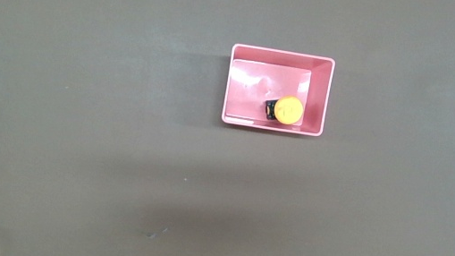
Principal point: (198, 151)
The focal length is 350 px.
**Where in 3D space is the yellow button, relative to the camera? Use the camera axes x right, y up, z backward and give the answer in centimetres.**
(12.3, 5.6, -47.1)

